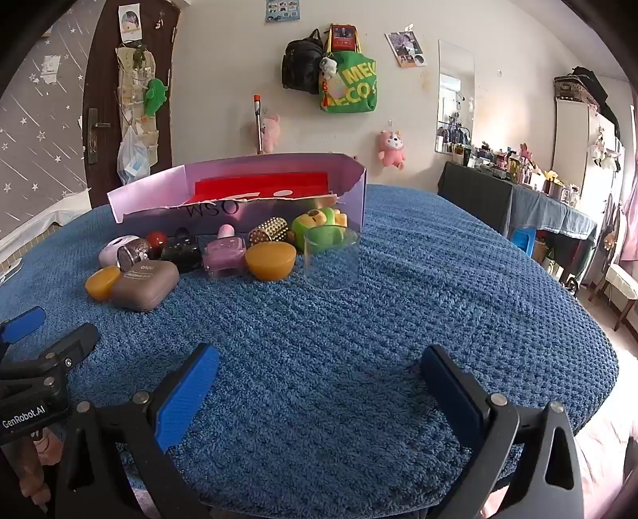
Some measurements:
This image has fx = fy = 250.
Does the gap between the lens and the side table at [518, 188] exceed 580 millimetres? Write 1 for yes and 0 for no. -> 1
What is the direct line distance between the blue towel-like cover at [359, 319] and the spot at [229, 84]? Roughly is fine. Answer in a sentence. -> Between the blue towel-like cover at [359, 319] and the spot at [229, 84], the distance is 1623 millimetres.
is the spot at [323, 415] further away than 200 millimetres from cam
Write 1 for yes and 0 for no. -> 0
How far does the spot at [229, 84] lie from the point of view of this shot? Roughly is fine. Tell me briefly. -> The scene depth at the spot at [229, 84] is 1073 millimetres.
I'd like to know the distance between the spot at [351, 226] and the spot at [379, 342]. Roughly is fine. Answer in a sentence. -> The spot at [351, 226] and the spot at [379, 342] are 153 millimetres apart.
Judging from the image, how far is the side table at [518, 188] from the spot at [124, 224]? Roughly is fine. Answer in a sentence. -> Taking depth into account, the side table at [518, 188] and the spot at [124, 224] are 1349 millimetres apart.
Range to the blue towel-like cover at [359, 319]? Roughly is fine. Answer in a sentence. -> The blue towel-like cover at [359, 319] appears at a camera distance of 138 millimetres.
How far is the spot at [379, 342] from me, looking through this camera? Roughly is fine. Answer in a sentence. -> The distance between the lens and the spot at [379, 342] is 123 millimetres.
